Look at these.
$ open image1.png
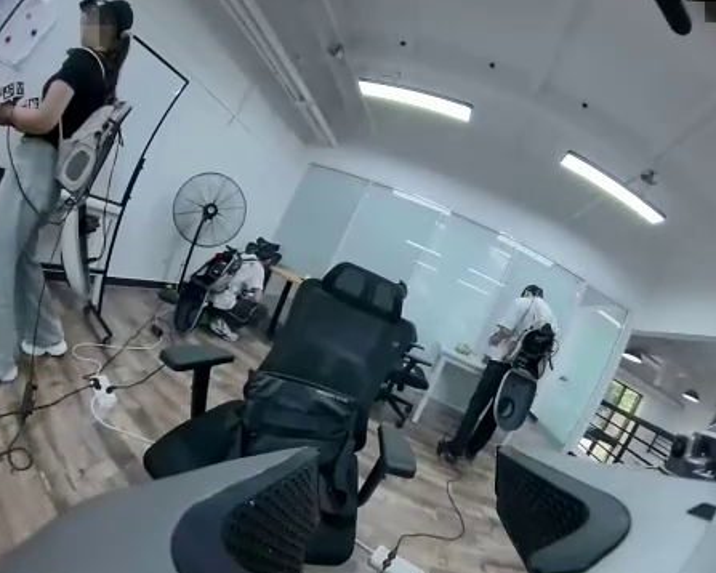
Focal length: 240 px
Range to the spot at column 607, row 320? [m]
2.34
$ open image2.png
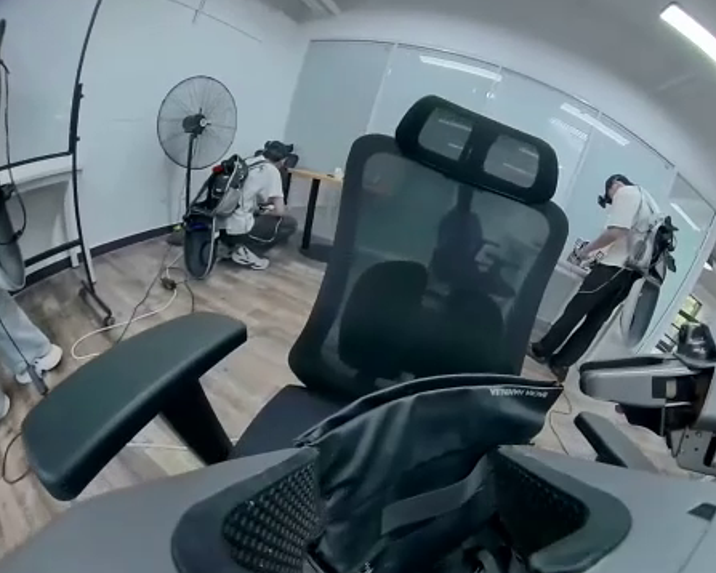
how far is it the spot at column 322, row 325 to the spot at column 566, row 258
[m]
2.16
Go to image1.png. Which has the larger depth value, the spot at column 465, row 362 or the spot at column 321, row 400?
spot at column 465, row 362
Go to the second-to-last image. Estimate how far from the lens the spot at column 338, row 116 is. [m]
3.81
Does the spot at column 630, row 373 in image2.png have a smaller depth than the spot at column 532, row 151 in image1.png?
yes
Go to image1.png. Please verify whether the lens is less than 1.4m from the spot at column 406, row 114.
no
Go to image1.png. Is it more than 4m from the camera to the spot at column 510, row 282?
no
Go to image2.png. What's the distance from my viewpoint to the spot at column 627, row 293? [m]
0.98
